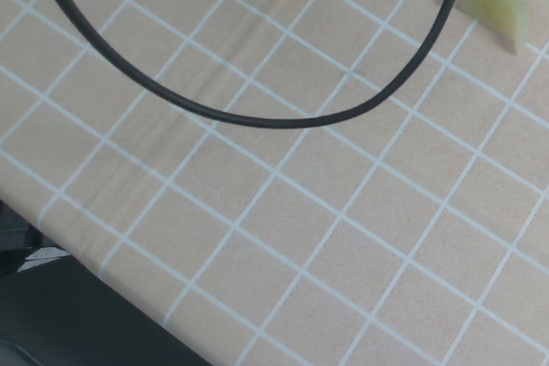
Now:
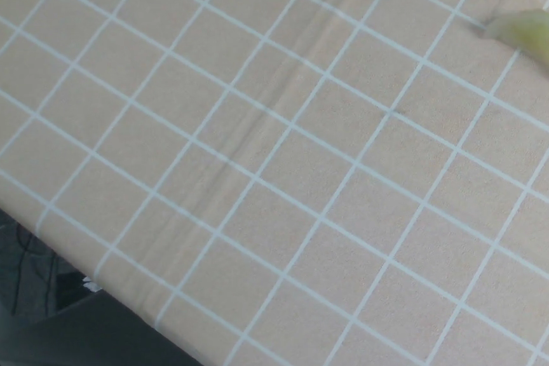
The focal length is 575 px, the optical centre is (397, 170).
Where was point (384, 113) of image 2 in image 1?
[343, 73]
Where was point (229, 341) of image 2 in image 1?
[175, 289]
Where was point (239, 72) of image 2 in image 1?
[198, 25]
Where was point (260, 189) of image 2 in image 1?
[215, 141]
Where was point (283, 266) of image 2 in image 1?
[234, 218]
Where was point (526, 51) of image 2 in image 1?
[483, 21]
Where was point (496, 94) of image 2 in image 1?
[453, 61]
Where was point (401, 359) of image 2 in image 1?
[348, 311]
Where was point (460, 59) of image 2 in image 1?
[419, 25]
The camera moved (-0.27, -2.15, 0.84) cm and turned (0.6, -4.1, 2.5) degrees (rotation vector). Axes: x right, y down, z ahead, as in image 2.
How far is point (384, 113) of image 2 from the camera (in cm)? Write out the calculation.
Match in image 1: (343, 73)
Lens distortion: small
Without the rotation = (343, 73) rotated by (-0.6, 4.1, -2.5) degrees = (380, 81)
Parallax in y = 81 - 113 = -32 px
Pixels from centre = 81 - 170 = -89 px
Depth = (focal length × move down - pixels from centre × move ahead) / parallax = (575 × (-2.15) - (-89) × 0.84) / (-32) = (-1236.25 - (-74.76)) / (-32) = -1161.49 / (-32) = 36.3 cm
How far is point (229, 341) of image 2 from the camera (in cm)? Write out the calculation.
Match in image 1: (175, 289)
Lens distortion: small
Without the rotation = (175, 289) rotated by (-0.6, 4.1, -2.5) degrees = (226, 301)
Parallax in y = 301 - 341 = -40 px
Pixels from centre = 301 - 170 = 131 px
Depth = (focal length × move down - pixels from centre × move ahead) / parallax = (575 × (-2.15) - 131 × 0.84) / (-40) = (-1236.25 - 110.04) / (-40) = -1346.29 / (-40) = 33.7 cm
